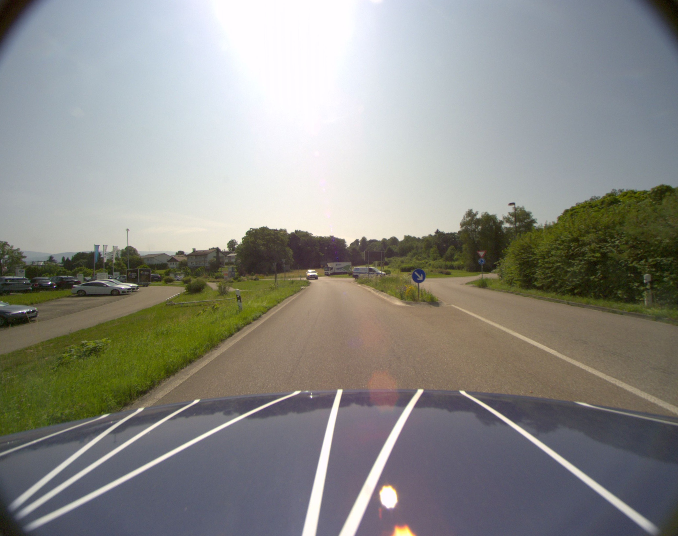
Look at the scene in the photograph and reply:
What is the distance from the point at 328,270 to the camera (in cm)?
6181

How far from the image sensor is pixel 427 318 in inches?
304

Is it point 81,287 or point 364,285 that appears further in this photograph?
point 81,287

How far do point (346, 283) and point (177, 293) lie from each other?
18929mm

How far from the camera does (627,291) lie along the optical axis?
7.80 meters

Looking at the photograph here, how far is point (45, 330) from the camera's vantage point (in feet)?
41.3

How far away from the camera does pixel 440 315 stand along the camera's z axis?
8.20m

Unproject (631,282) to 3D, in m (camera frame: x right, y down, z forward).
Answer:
(9.75, 0.40, 7.99)

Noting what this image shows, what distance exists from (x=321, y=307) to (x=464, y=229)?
70.6 meters

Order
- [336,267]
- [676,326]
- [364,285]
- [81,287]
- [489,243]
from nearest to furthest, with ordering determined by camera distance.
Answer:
[676,326] < [364,285] < [81,287] < [336,267] < [489,243]

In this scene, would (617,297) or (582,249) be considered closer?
(617,297)

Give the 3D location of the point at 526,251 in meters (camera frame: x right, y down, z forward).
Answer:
(10.15, -1.03, 13.00)

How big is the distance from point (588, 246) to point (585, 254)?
0.36 metres

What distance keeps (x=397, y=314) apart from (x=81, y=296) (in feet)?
103

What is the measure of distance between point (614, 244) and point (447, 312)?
6.20 metres

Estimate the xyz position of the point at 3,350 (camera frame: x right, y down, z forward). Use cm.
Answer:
(-1353, 322, 957)

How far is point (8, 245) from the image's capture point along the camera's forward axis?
6187cm

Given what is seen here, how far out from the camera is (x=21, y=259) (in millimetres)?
63325

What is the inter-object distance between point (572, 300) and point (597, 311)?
203 centimetres

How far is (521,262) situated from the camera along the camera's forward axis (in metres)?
13.0

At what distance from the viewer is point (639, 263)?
7.88 m

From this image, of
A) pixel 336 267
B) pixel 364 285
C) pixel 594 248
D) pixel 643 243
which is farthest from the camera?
pixel 336 267

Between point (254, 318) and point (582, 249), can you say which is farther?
point (582, 249)
